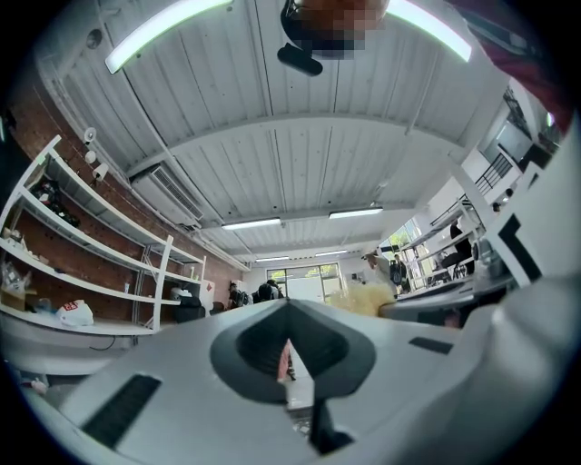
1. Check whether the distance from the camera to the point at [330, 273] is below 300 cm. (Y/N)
N.
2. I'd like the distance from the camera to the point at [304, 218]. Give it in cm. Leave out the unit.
291.7
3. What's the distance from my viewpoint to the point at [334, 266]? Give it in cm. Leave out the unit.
533.2
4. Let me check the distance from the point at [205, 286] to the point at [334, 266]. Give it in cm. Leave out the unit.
457.8
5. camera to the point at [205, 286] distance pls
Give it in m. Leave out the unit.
2.514
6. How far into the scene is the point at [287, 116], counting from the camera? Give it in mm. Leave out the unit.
1219
